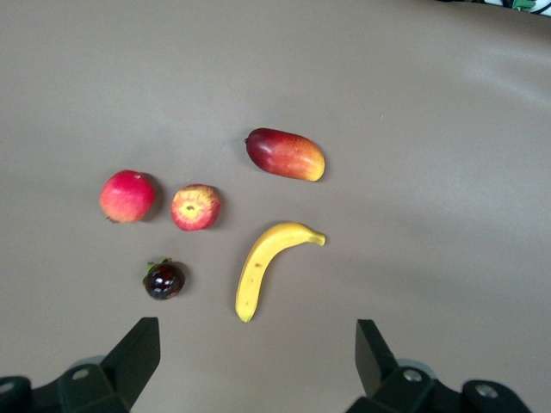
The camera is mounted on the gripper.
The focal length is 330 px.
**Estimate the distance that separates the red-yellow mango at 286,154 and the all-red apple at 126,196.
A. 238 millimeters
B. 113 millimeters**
A

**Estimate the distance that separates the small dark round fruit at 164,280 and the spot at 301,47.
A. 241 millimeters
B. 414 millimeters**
B

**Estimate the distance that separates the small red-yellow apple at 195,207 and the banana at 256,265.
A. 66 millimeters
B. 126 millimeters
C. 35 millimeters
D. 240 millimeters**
B

